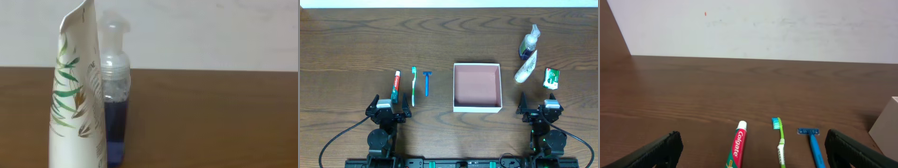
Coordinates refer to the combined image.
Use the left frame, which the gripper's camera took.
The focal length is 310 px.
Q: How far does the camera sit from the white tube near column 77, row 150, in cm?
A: 19.8
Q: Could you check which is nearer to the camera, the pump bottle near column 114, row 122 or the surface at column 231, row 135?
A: pump bottle near column 114, row 122
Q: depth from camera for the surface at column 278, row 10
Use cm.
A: 64.1
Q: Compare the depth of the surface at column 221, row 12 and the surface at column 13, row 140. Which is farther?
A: surface at column 221, row 12
